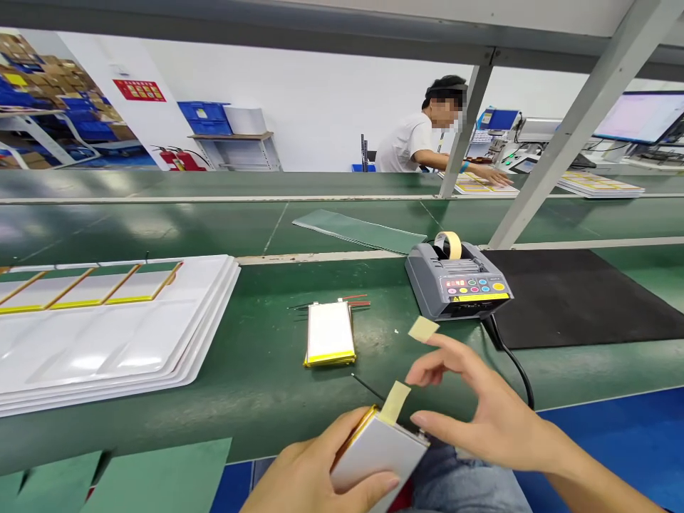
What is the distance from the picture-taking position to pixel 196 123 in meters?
2.751

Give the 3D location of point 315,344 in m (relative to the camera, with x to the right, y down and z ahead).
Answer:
(-0.034, 0.167, 0.333)

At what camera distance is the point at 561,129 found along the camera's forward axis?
319mm

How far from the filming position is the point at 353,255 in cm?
58.2

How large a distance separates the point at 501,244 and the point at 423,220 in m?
0.577

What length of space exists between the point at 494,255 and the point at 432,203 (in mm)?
498

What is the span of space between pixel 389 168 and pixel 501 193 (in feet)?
2.406

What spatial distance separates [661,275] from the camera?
0.471m

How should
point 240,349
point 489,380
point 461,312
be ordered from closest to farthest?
point 489,380 < point 461,312 < point 240,349

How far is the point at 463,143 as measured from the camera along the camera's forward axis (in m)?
0.695

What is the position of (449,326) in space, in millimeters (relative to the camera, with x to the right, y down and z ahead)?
(187, 162, 362)

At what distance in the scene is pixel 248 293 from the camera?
50.6 centimetres

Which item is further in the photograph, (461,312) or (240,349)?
(240,349)

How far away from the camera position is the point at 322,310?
0.386m

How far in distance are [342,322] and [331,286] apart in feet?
0.497

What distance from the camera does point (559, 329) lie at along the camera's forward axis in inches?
13.29

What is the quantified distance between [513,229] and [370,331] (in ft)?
1.539

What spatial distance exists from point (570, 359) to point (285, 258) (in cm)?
62.7

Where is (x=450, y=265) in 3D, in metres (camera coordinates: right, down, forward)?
(0.182, 0.019, 0.345)

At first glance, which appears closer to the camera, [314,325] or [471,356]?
[471,356]

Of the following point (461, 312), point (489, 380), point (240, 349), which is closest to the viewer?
point (489, 380)

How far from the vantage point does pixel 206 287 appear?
1.547ft
